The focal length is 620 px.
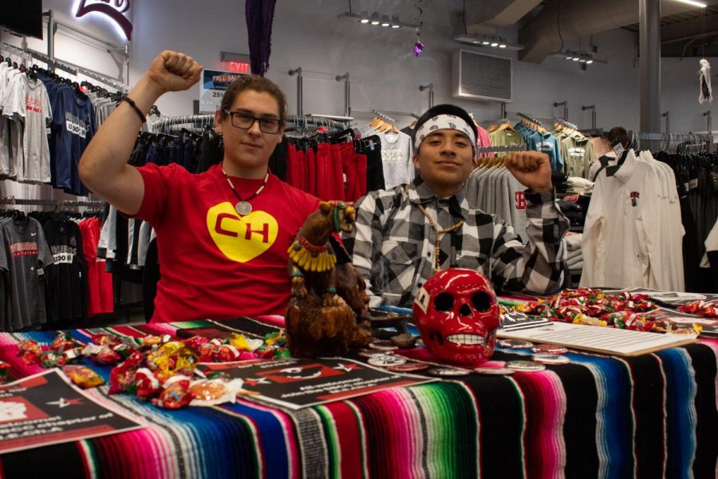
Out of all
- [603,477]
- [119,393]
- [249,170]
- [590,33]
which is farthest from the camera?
[590,33]

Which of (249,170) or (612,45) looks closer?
(249,170)

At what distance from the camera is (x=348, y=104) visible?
748 centimetres

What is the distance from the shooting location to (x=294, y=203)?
5.93 feet

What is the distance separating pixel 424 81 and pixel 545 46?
1.87 m

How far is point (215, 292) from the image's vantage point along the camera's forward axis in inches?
63.1

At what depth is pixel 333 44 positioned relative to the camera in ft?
24.7

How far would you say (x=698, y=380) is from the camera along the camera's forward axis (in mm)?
1026

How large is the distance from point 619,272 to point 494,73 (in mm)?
5435

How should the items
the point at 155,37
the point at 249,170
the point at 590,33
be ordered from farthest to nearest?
the point at 590,33, the point at 155,37, the point at 249,170

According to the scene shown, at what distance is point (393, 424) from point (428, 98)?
25.2 feet

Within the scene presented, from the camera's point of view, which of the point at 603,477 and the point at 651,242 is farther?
the point at 651,242

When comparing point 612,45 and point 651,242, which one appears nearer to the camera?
point 651,242

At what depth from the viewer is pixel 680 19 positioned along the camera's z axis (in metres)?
9.35

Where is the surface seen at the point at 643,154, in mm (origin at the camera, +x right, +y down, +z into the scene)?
(1705, -509, 3727)

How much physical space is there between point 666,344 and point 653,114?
4.22 metres

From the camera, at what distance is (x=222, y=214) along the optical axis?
1.66m

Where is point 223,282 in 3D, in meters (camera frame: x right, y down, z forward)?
(-0.35, 0.11, 1.61)

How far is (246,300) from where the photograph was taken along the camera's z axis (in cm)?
161

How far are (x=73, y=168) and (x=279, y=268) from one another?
11.8 ft

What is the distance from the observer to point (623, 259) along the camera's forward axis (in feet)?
11.7

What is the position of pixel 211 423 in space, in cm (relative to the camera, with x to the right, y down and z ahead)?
(-15, 18, 62)

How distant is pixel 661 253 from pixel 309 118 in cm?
298
